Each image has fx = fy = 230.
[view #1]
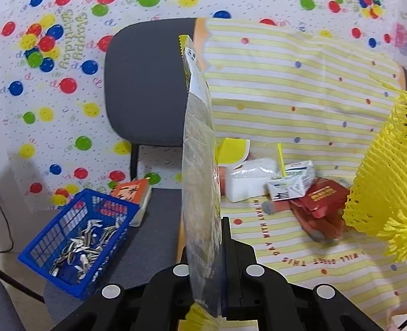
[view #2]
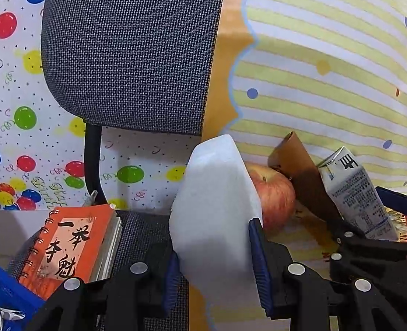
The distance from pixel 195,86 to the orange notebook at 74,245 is seventeen centimetres.
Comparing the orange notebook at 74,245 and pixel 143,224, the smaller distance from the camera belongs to the orange notebook at 74,245.
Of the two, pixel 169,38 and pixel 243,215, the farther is pixel 169,38.
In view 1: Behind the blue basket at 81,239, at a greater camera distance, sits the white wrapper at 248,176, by eleven centimetres.
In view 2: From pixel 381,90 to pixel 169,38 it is twenty-two centimetres.
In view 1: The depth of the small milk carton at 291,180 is thirty-nine centimetres.
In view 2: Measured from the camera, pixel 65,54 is seventeen centimetres away.
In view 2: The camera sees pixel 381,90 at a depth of eighteen centimetres.
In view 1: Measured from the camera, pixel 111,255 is twenty-eight centimetres away.
